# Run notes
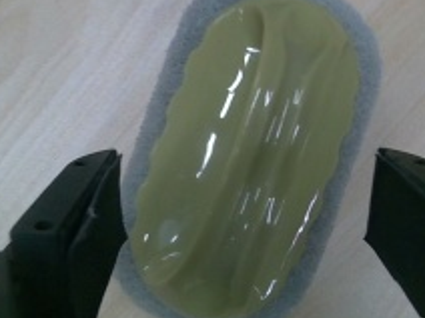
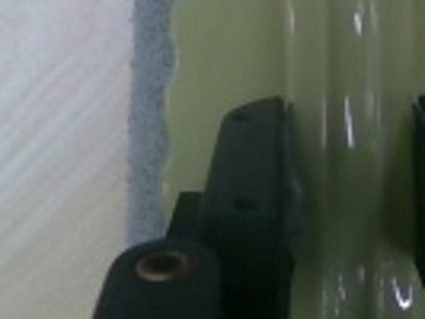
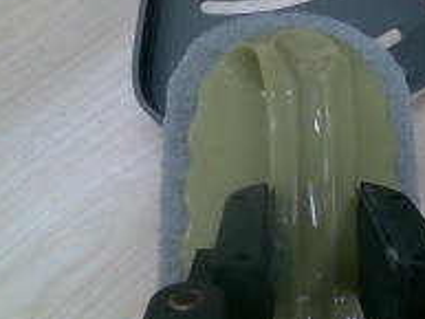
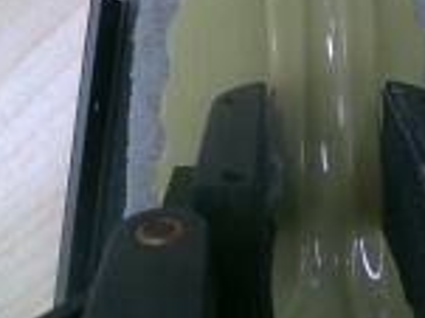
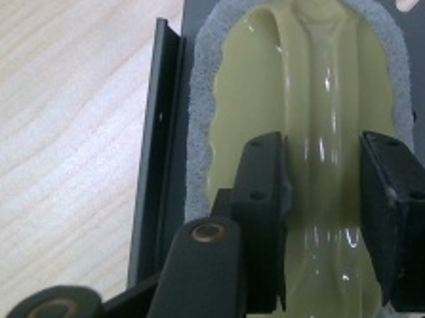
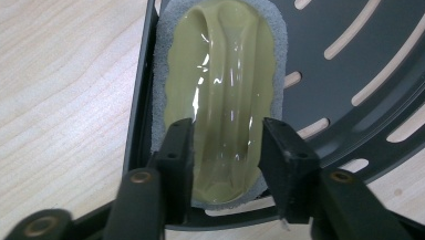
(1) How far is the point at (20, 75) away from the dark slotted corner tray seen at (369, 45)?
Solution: 9.5 in
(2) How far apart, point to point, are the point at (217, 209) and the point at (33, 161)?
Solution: 5.1 in
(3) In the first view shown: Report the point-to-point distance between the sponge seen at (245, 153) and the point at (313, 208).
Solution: 1.2 in
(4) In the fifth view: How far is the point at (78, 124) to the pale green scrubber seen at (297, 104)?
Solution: 4.5 in
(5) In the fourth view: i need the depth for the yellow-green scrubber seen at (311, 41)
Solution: 4.0 in
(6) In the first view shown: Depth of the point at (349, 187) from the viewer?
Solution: 7.3 in
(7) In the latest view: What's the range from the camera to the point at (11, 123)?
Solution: 6.1 in
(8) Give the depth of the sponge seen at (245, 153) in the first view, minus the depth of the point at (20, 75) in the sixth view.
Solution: -0.9 in
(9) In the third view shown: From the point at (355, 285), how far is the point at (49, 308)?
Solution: 7.7 in
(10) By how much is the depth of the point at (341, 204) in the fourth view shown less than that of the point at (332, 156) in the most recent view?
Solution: 3.2 in
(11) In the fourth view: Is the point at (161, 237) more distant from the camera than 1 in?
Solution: Yes
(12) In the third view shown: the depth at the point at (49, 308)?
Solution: 9.8 in
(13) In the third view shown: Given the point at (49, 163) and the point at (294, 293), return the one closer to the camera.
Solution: The point at (294, 293)
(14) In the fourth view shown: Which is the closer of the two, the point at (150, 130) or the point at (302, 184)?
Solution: The point at (302, 184)
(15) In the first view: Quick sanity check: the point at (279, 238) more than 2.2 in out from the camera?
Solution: Yes
